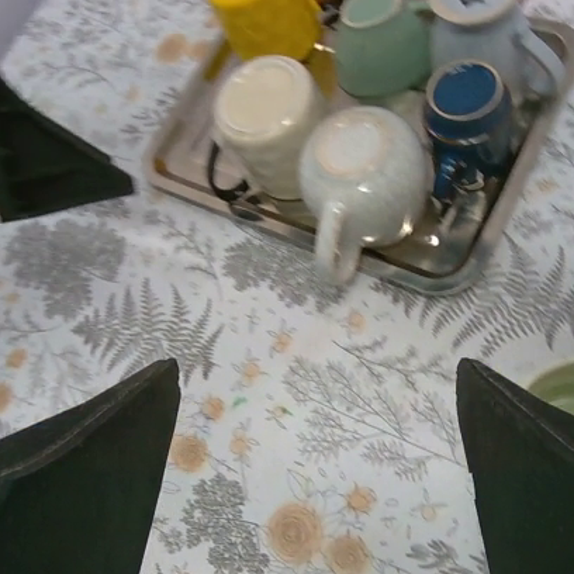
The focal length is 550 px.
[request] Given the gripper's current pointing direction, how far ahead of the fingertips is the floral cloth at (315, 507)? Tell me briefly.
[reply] Roughly 6.0 centimetres ahead of the tips.
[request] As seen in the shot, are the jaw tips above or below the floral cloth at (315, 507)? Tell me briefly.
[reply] The jaw tips appear above the floral cloth at (315, 507) in the shot.
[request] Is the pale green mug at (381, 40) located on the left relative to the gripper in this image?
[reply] no
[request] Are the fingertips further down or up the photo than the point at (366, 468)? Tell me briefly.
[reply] The fingertips are further up in the photo.
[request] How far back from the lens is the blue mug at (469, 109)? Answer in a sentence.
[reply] The depth is 37.2 centimetres.
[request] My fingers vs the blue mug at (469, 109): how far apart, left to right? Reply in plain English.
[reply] 10.0 centimetres to the right to line up with the blue mug at (469, 109).
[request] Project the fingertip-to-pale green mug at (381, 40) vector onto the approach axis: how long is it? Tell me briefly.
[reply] Approximately 37.4 centimetres.
